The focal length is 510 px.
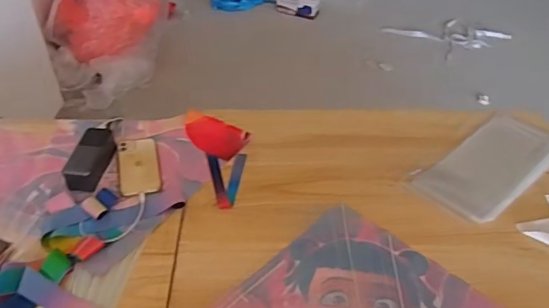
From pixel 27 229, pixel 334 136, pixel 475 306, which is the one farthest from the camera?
pixel 334 136

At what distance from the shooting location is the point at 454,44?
2.26m

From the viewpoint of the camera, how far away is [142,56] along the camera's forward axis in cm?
206.0

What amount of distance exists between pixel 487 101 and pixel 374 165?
1.16 metres

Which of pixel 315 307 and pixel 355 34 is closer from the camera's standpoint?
pixel 315 307

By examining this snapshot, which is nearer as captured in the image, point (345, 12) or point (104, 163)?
point (104, 163)

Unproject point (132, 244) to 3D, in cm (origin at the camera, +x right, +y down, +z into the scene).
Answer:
(-23.6, 15.0, 84.5)

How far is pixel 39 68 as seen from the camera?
5.770 feet

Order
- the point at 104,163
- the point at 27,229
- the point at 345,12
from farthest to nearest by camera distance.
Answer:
the point at 345,12 > the point at 104,163 > the point at 27,229

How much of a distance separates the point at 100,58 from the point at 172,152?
1.19m

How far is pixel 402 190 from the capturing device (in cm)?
96.5

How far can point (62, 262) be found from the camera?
79.7 cm

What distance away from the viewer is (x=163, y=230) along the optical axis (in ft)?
2.85

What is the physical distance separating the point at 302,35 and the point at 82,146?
1672 millimetres

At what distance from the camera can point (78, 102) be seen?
190.1cm

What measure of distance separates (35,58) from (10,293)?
119.6 centimetres

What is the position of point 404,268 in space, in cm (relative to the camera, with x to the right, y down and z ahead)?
(21.1, 18.6, 82.6)

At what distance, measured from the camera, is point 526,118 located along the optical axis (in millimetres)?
1096

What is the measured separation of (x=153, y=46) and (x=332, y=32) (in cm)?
83.9

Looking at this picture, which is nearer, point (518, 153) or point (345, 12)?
point (518, 153)

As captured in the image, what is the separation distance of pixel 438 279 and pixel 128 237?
20.15 inches

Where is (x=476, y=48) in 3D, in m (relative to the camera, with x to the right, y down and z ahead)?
(0.884, -0.463, 2.222)

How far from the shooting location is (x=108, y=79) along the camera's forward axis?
196.0 centimetres
